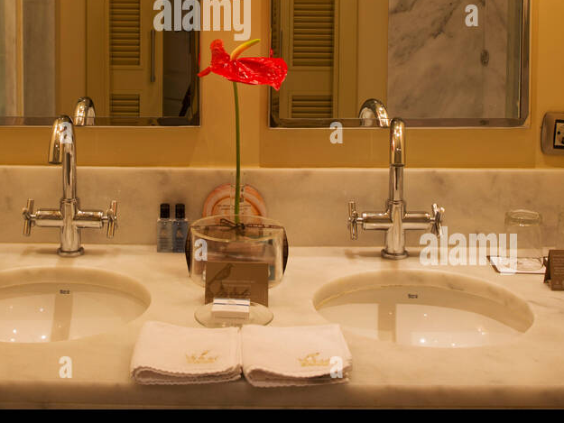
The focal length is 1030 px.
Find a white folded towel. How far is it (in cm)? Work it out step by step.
Location: (185, 355)
Opposite edges: (133, 356), (238, 354)
Size in the image = √((238 - 133)² + (356 - 354)²) = 105 px
Actual size ≈ 14.7 cm
Depth = focal length × actual size / size in the image = 1030 × 14.7 / 105 = 144.2 cm
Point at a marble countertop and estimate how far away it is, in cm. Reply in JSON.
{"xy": [100, 367], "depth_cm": 142.5}
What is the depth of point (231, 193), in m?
1.852
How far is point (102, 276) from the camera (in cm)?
177.7
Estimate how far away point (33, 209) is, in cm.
186.1
